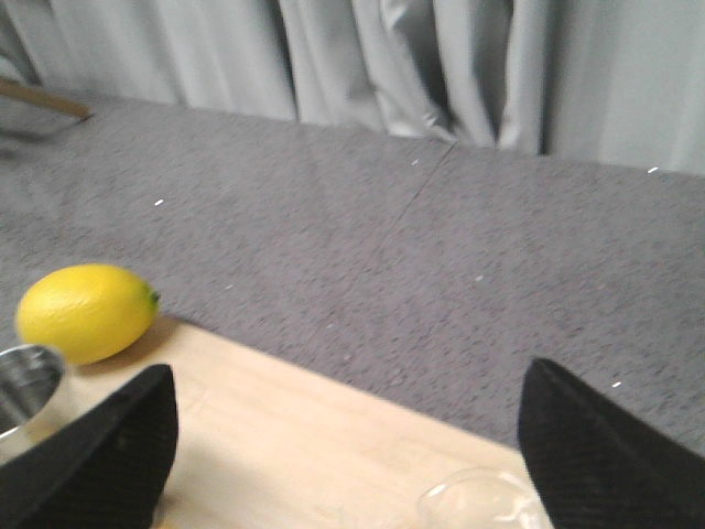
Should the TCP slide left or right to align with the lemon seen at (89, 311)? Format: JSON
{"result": "left"}
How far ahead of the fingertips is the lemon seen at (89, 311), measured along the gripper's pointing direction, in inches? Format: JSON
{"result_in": 8.0}
